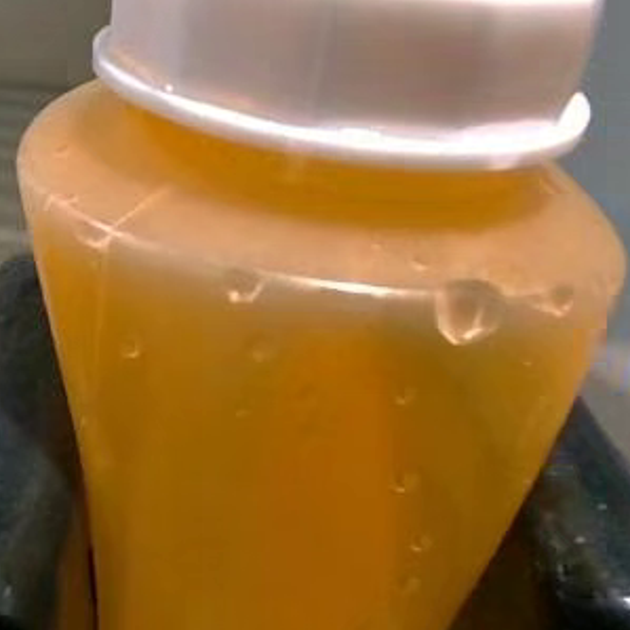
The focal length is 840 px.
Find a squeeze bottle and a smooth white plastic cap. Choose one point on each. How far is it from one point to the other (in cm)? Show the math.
Squeeze bottle: pixel (350, 388), depth ≈ 5.5 cm
Smooth white plastic cap: pixel (367, 36), depth ≈ 5.4 cm
Difference across the image ≈ 2.3 cm
Depth difference = 5.5 - 5.4 = 0.1 cm
Straight-line distance = √(difference across the image² + depth difference²) = √(2.3² + 0.1²) = 2.3 cm
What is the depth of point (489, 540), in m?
0.062
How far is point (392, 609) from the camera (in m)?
0.063
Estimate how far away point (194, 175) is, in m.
0.059
